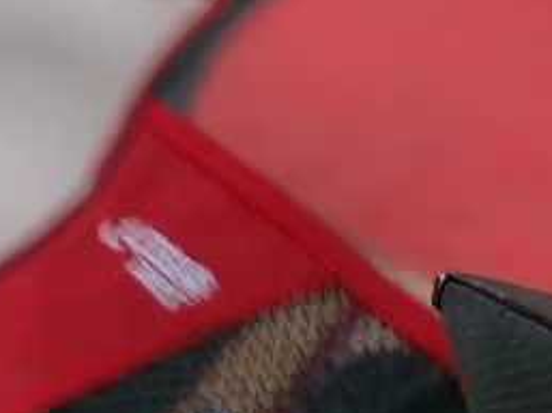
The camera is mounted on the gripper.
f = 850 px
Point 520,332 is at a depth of 91 mm.
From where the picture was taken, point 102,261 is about 212 mm away.
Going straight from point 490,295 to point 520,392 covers 12 mm.
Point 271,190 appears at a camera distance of 218 mm.
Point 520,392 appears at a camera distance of 92 mm.
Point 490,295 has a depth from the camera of 99 mm.
